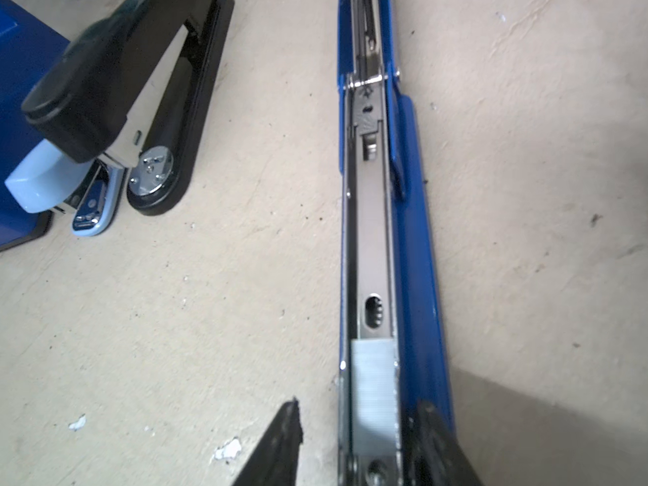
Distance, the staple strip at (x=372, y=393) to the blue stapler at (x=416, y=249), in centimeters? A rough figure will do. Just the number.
5
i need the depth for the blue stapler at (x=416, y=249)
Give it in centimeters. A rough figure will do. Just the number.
12
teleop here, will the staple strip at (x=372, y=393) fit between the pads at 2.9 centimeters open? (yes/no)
Yes
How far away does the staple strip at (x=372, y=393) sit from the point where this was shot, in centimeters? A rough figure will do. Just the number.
9
